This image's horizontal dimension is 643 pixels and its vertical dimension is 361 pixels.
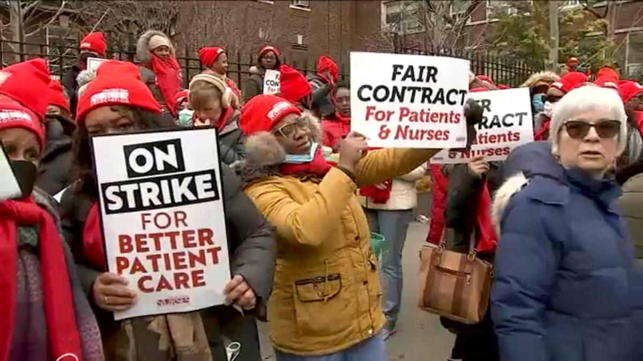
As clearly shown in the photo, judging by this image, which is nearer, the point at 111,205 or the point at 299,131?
the point at 111,205

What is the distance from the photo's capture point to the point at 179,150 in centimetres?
237

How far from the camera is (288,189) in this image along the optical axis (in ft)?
9.86

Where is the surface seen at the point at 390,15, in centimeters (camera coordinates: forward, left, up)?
(2636, -250, 602)

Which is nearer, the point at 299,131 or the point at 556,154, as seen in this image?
the point at 556,154

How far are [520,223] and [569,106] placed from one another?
479 millimetres

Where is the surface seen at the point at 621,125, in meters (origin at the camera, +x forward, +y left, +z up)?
(2.62, -1.08, 0.20)

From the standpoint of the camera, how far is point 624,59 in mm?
24844

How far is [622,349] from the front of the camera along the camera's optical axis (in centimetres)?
246

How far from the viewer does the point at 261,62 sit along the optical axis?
817 cm

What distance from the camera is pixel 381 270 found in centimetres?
591

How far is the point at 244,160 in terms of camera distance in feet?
10.2

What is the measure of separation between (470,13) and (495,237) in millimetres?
15842

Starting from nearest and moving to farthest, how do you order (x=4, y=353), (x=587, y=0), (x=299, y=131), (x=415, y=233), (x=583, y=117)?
(x=4, y=353) → (x=583, y=117) → (x=299, y=131) → (x=415, y=233) → (x=587, y=0)

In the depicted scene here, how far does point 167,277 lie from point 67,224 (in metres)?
0.40

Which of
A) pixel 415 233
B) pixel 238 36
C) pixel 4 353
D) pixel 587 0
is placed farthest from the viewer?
pixel 587 0

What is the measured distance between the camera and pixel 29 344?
7.00ft

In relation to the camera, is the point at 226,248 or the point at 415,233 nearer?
the point at 226,248

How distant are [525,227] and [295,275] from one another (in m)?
1.00

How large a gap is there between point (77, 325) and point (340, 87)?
5.55m

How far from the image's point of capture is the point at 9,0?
1544cm

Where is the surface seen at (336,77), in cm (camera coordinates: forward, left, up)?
(910, -19, 130)

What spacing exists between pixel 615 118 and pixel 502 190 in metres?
0.47
